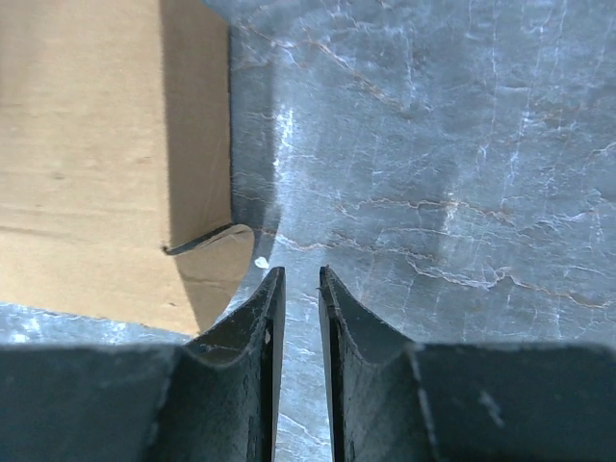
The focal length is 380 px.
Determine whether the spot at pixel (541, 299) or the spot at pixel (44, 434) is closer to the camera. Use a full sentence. Of the spot at pixel (44, 434) and the spot at pixel (541, 299), the one nearer the lens is the spot at pixel (44, 434).
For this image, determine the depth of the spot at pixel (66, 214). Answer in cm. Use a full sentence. The spot at pixel (66, 214) is at a depth of 15.0 centimeters.
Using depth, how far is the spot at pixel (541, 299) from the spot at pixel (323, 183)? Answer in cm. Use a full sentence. In the real scene, the spot at pixel (541, 299) and the spot at pixel (323, 183) are separated by 10.6 centimeters, point to point.
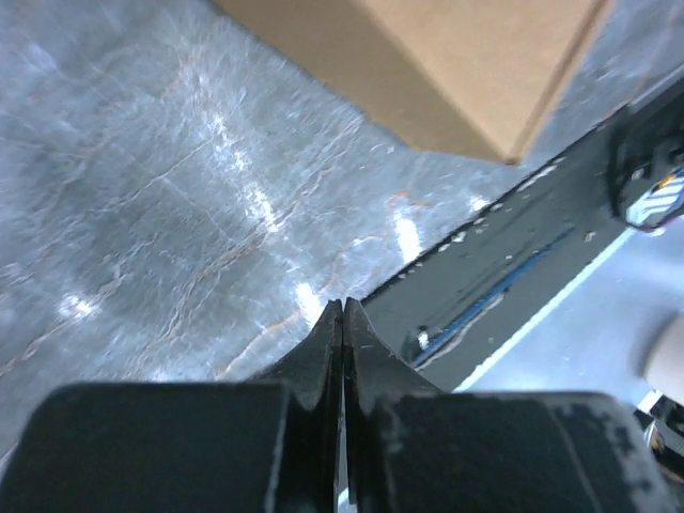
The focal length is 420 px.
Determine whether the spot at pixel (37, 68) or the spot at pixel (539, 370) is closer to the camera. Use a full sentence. Of the spot at pixel (539, 370) and the spot at pixel (37, 68), the one nearer the lens is the spot at pixel (37, 68).
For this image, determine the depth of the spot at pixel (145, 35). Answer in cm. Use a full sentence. The spot at pixel (145, 35) is at a depth of 11.9 centimeters.
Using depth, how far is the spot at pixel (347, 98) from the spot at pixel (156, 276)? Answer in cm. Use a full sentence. In the real scene, the spot at pixel (347, 98) and the spot at pixel (156, 276) are separated by 9.7 centimeters, point to point.
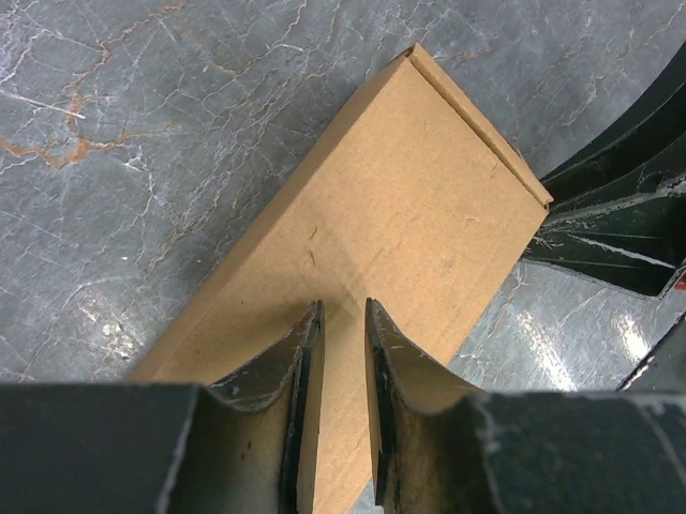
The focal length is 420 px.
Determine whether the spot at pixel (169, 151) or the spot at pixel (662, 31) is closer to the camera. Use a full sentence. Of the spot at pixel (662, 31) and the spot at pixel (169, 151), the one nearer the lens is the spot at pixel (169, 151).
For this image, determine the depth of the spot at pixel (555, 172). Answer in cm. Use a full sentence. The spot at pixel (555, 172) is at a depth of 20.7 centimeters.
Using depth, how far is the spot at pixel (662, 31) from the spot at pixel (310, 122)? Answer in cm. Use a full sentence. In the real scene, the spot at pixel (662, 31) and the spot at pixel (310, 122) are separated by 25.9 centimeters, point to point.
